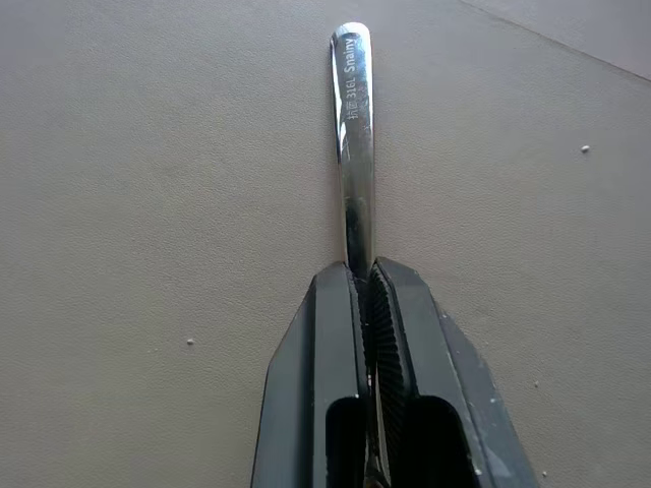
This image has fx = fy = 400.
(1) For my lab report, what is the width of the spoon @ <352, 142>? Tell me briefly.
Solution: Probably around 1.0 cm.
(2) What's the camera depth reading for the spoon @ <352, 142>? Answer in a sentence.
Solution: The camera is 11.0 cm from the spoon @ <352, 142>.
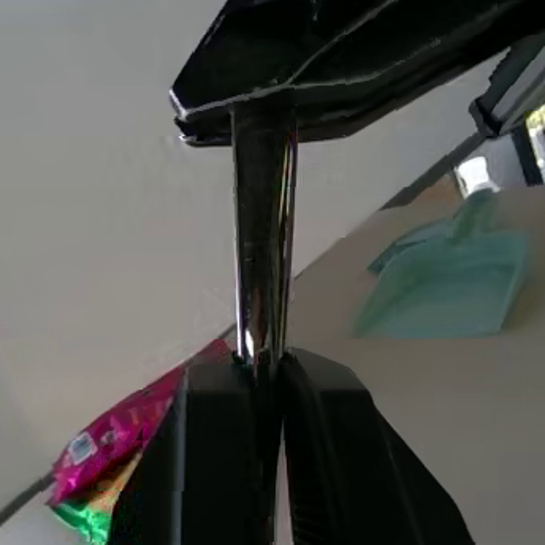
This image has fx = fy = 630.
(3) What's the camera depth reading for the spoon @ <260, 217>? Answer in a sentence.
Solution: The camera is 9.2 cm from the spoon @ <260, 217>.
